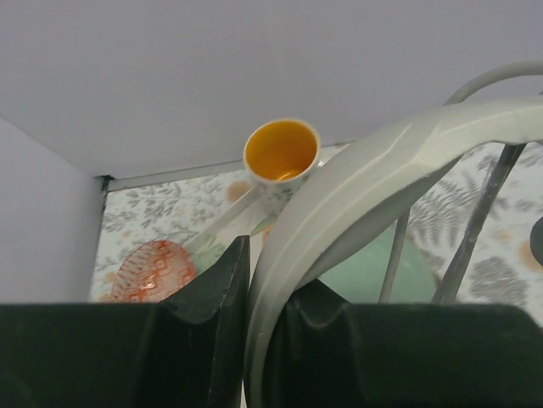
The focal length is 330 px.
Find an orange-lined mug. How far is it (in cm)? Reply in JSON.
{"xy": [282, 149], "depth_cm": 41.3}
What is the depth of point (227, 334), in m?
0.065
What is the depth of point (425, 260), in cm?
38.2
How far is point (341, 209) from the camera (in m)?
0.079
